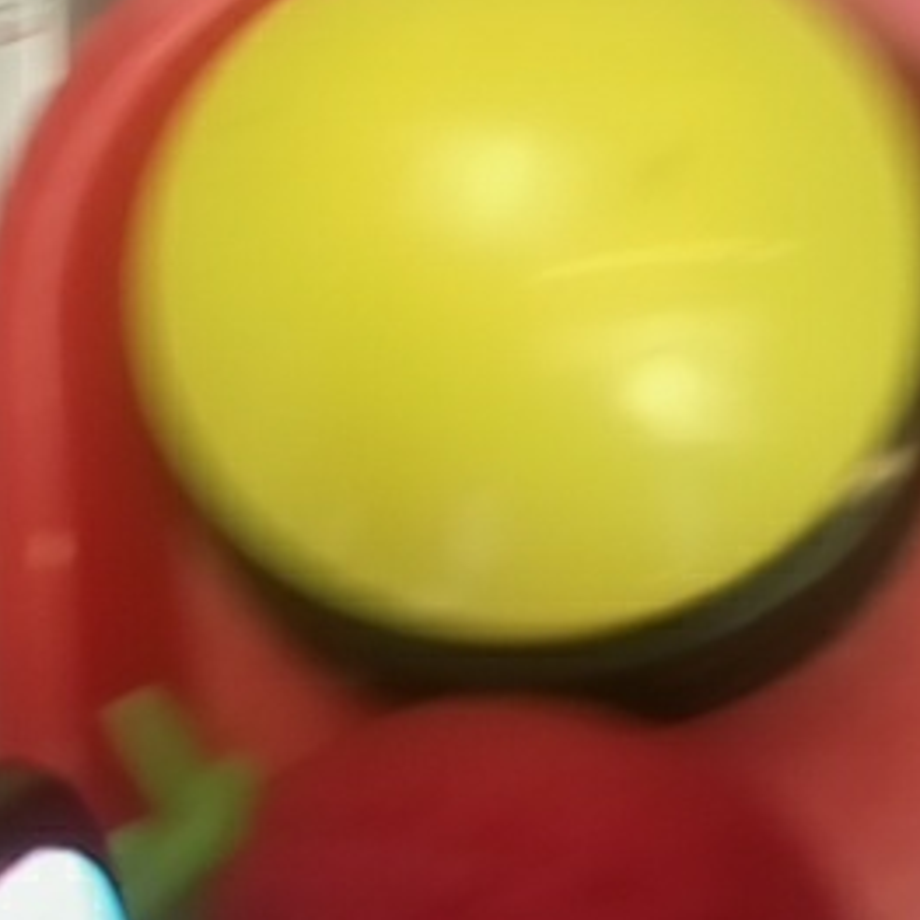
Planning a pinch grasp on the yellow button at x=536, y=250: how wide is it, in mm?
About 70 mm.
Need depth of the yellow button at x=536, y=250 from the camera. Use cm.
About 9.5 cm.
